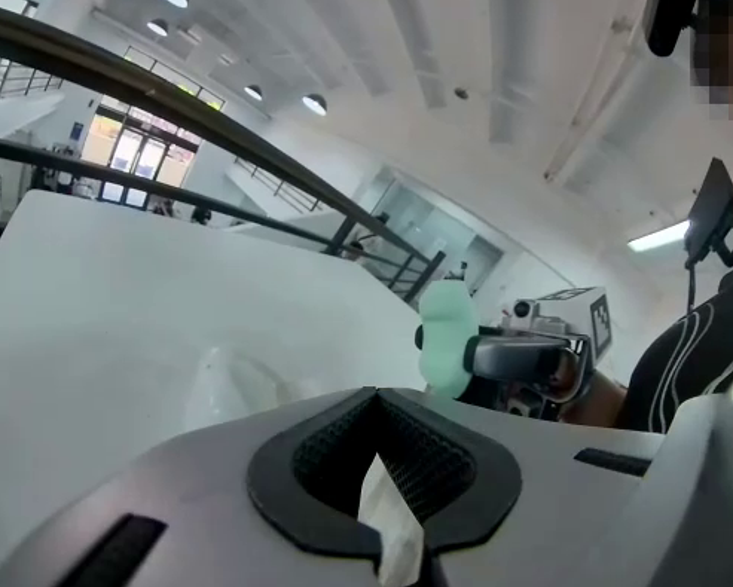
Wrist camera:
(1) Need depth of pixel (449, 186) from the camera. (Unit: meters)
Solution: 3.80 m
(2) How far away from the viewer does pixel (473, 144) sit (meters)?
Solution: 3.55 m
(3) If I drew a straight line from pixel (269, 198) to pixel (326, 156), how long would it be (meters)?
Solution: 1.93 m
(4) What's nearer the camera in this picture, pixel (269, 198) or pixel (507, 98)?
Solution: pixel (507, 98)
